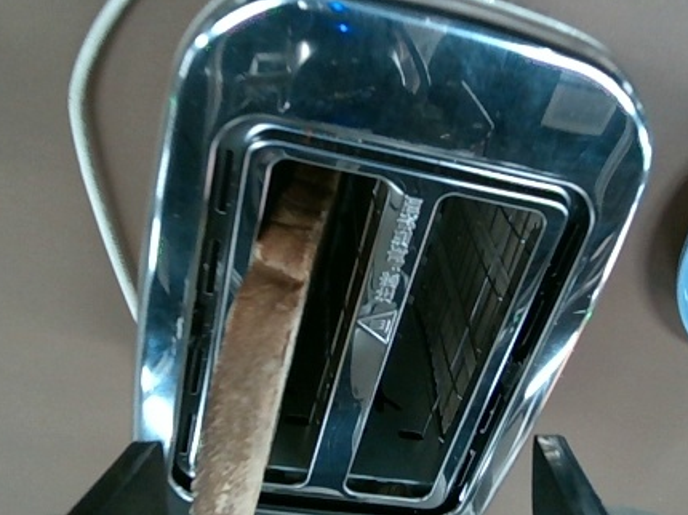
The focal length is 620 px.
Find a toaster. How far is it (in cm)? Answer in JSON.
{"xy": [480, 130], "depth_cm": 17.8}
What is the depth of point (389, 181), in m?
0.19
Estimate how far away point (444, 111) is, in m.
0.17
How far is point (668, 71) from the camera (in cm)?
36.6
